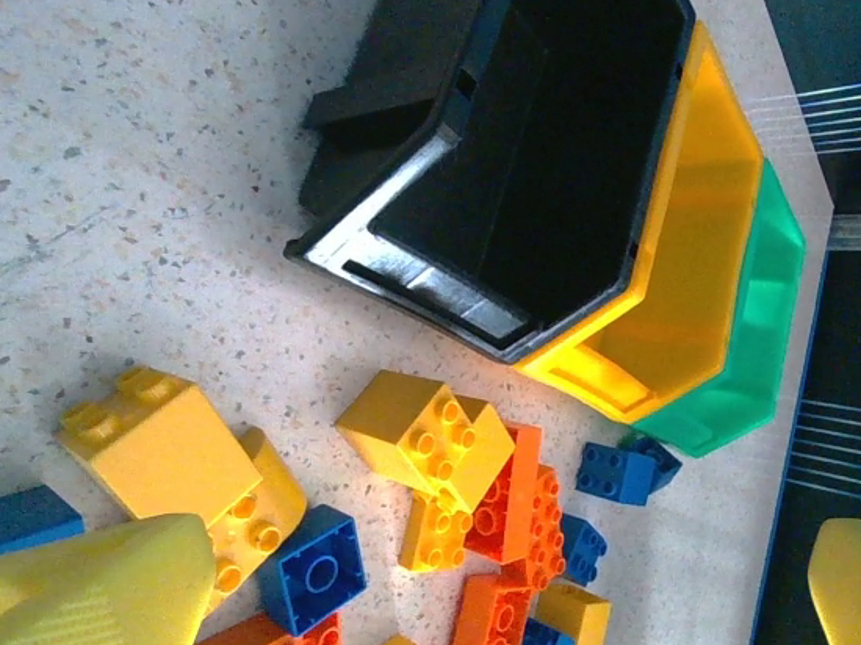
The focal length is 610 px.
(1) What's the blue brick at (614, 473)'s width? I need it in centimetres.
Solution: 3.1cm
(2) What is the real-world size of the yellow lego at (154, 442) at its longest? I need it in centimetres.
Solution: 4.6cm
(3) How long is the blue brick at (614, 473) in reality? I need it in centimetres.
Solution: 4.8cm
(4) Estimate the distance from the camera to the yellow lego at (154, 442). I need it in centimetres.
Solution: 16.1cm
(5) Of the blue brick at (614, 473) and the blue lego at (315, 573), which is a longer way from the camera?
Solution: the blue brick
